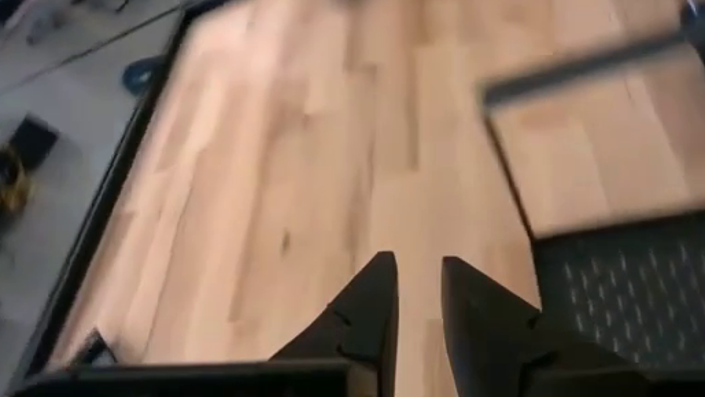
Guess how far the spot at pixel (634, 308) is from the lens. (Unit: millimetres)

Its depth is about 241 mm.

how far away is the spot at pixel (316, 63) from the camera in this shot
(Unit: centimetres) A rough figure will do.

Somewhere near 53 cm.

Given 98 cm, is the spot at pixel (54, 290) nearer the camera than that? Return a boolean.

True

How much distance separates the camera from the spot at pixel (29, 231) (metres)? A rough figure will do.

Close to 2.58 m.

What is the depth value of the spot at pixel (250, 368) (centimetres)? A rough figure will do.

4 cm, roughly.

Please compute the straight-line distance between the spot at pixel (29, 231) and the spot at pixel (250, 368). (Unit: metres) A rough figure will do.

About 3.12 m apart.

